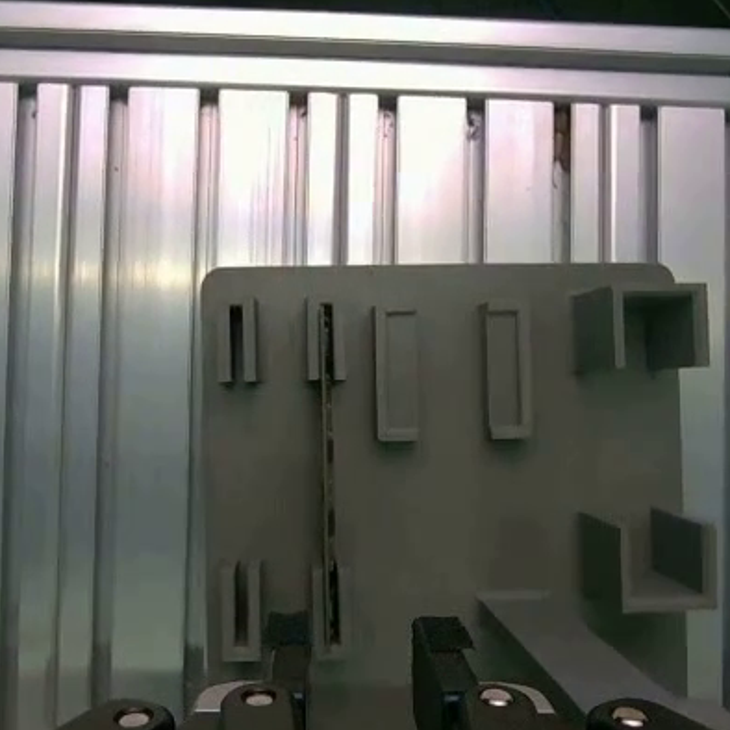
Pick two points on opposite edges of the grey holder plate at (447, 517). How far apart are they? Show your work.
True size ≈ 19.7 cm
Edge pixels: (207, 523), (681, 515)
Size in pixels = √((681 - 207)² + (523 - 515)²) = 474 px
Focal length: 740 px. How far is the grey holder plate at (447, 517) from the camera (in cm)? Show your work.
Distance from the camera = focal length · true size / size in pixels = 740 · 19.7 / 474 = 30.8 cm
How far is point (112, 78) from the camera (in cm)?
32.3
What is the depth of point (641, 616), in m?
0.313
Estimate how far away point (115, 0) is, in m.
1.153
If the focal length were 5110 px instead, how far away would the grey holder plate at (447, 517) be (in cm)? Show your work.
Distance from the camera = focal length · true size / size in pixels = 5110 · 19.7 / 474 = 212.4 cm
